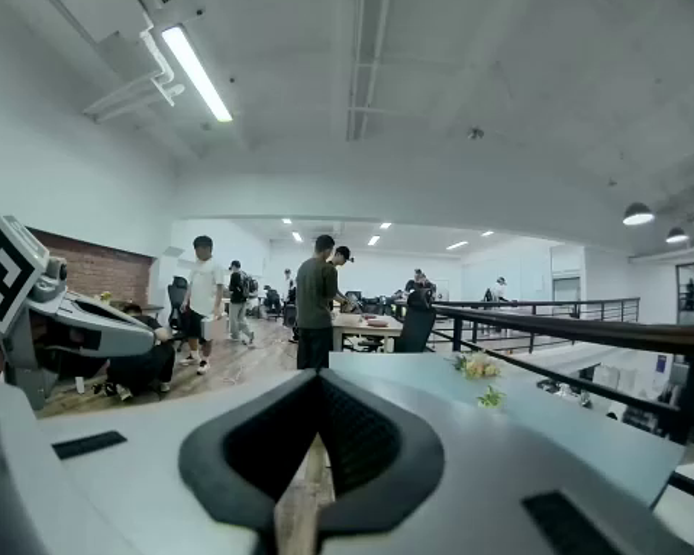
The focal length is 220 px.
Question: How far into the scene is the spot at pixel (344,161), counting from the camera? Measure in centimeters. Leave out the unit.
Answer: 298

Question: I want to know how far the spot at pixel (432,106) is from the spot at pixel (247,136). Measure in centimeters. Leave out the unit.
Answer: 273

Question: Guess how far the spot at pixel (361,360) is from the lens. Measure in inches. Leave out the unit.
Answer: 43

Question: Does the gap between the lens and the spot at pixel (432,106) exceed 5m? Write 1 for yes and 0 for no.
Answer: 0

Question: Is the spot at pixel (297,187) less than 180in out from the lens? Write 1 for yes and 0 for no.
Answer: 1

